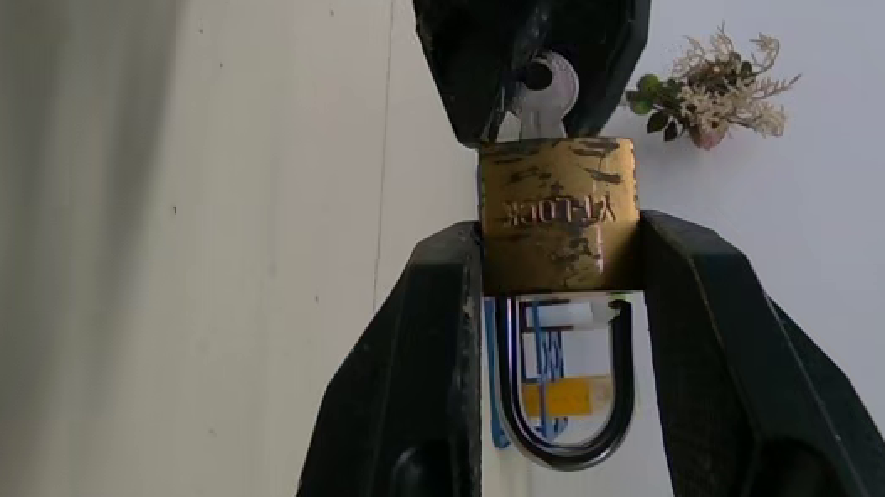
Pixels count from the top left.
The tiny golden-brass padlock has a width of 2.4 cm.
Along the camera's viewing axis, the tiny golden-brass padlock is 9.7 cm out.
